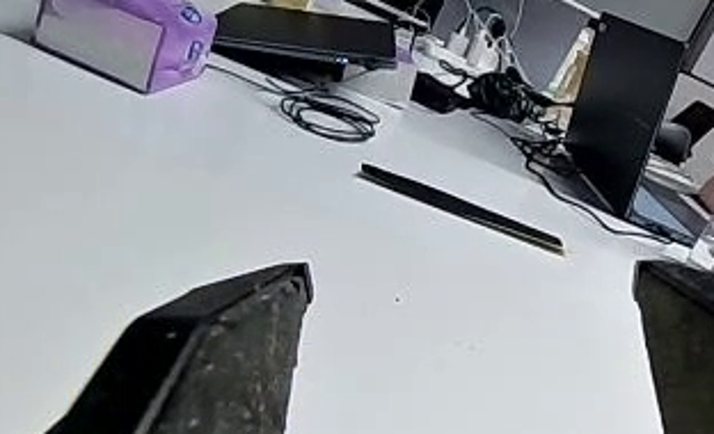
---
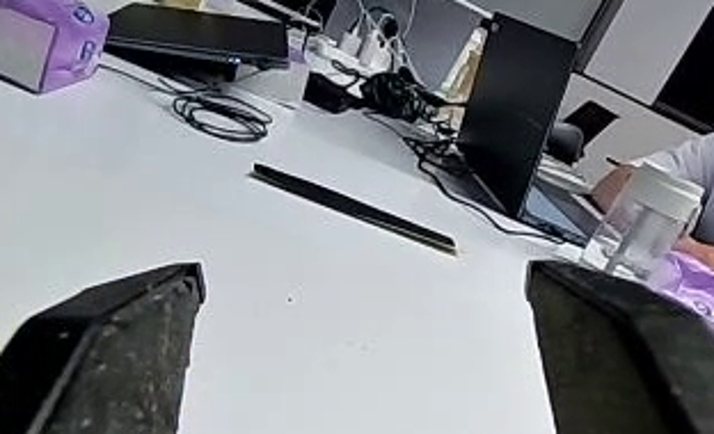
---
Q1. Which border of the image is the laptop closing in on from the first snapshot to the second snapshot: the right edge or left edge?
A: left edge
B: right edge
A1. A

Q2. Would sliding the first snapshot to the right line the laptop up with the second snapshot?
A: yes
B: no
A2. B

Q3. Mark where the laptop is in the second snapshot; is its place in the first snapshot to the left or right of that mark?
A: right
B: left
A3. A

